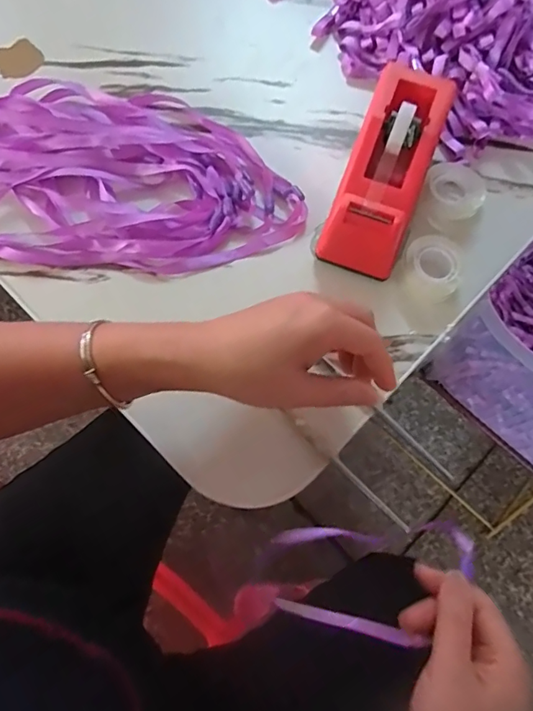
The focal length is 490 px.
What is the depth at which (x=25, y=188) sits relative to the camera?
0.39 m

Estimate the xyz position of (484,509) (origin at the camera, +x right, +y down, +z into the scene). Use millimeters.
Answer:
(471, 332, 1053)

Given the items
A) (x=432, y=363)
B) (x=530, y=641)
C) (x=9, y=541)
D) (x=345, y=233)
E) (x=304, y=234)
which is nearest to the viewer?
(x=345, y=233)

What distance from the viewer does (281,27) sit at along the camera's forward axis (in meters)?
0.48

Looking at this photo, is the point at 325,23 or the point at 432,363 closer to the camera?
the point at 325,23

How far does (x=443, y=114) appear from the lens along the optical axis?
0.37 metres

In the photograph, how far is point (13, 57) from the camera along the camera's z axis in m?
0.46

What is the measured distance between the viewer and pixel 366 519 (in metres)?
1.05

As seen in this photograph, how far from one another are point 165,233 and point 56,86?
18.5 centimetres

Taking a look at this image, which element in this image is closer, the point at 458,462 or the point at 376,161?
the point at 376,161

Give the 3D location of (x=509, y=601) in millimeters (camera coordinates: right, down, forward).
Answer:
(488, 494, 980)

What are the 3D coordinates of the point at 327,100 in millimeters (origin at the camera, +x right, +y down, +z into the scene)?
(56, -236, 452)

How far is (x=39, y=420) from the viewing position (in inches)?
11.60

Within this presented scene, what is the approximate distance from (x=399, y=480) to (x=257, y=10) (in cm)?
90.0

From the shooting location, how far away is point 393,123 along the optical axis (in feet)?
1.16

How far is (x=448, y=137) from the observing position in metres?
0.43

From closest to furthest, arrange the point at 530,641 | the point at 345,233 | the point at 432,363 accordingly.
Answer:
the point at 345,233
the point at 432,363
the point at 530,641

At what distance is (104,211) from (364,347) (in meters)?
0.24

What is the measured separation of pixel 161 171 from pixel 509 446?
62.1 centimetres

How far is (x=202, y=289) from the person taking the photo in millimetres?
383

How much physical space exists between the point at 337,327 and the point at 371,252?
10.4 centimetres

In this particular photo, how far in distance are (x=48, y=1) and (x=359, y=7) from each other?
1.031ft
